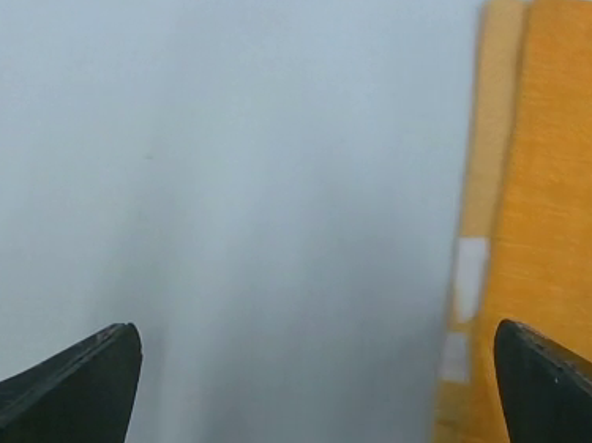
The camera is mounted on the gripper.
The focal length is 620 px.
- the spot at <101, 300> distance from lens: 7.1 inches.
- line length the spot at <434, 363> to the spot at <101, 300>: 3.8 inches.
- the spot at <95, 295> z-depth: 7.1 inches.
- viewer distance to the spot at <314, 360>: 6.5 inches.
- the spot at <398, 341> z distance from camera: 6.5 inches.
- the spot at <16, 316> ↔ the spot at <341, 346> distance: 3.8 inches.
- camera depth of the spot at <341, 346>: 6.6 inches.
